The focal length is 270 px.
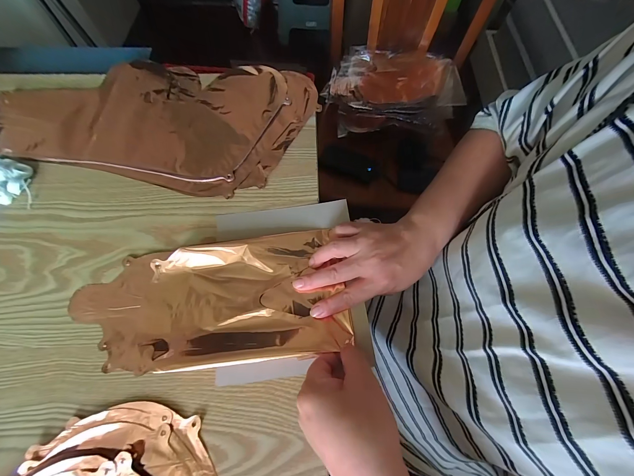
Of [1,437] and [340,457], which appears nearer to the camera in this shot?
[340,457]

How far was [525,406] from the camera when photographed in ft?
0.576

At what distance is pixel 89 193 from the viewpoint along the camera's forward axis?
0.353 metres

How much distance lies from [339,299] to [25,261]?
37.2cm

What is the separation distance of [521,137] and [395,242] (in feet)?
0.554

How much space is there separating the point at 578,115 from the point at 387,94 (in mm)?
587

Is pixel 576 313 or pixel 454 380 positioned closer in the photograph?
pixel 576 313

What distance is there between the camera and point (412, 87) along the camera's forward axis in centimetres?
73.9

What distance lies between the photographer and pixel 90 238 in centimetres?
33.0

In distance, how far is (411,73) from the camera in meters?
0.755

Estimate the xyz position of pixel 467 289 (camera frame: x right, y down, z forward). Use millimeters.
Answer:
(138, 47, 249)

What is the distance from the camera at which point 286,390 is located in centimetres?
27.2

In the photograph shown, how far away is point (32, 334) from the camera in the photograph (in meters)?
0.290

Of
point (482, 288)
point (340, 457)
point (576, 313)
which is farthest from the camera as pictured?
point (482, 288)

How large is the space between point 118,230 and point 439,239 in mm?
384

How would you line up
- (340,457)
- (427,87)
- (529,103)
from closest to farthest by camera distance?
1. (340,457)
2. (529,103)
3. (427,87)

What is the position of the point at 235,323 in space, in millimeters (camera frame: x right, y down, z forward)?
(-86, 91, 286)

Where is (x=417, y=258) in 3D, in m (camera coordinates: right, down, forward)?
(0.107, 0.022, 0.287)

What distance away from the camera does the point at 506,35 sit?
1309 mm

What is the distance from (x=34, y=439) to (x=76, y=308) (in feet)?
0.394

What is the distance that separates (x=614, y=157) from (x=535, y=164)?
7.1 centimetres

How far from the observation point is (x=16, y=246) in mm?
326

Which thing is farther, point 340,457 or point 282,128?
point 282,128
